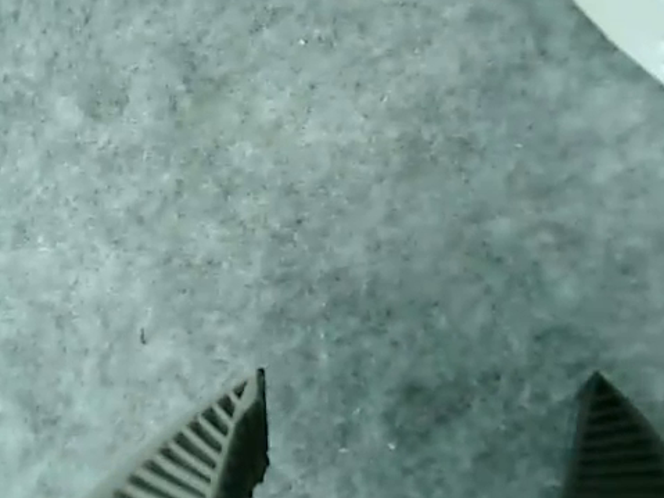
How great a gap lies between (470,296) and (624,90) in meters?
0.055

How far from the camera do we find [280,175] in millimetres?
156

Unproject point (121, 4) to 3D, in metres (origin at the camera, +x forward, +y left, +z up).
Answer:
(0.180, 0.059, 0.068)

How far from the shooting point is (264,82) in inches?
6.40

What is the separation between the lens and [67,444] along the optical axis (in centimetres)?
15.9

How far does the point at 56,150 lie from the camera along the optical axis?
0.580 ft

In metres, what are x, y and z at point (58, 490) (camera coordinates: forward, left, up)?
(0.157, 0.069, -0.061)

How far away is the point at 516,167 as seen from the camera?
140mm

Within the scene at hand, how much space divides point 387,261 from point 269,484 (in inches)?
2.29

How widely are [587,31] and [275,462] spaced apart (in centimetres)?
12.0

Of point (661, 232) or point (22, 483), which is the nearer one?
point (661, 232)

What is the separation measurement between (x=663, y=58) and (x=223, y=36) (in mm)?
104

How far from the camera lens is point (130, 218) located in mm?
166

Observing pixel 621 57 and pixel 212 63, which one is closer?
pixel 621 57

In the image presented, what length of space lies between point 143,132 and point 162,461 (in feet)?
0.332

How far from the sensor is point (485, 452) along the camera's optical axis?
0.130 metres

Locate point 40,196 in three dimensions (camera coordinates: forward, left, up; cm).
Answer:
(17.6, 8.1, 1.5)

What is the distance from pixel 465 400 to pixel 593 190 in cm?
5.2

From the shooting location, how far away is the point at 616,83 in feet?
0.452

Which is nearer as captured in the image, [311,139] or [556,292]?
[556,292]

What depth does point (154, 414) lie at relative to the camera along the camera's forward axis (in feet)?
0.503
